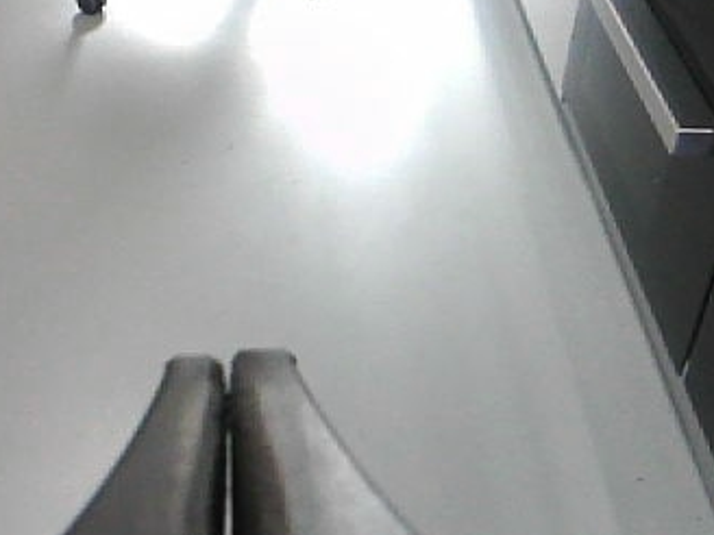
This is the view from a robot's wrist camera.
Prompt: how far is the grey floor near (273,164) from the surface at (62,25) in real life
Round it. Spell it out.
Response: Sixty-four centimetres.

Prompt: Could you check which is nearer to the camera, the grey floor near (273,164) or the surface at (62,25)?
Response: The grey floor near (273,164).

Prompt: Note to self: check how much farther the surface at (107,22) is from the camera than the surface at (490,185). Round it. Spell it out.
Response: Thirty-six centimetres.

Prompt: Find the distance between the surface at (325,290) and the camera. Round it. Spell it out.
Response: One hundred fifty-two centimetres.

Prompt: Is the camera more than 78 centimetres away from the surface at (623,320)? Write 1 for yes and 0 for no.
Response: 1

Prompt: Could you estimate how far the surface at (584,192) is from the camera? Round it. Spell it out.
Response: One hundred seventy-three centimetres.

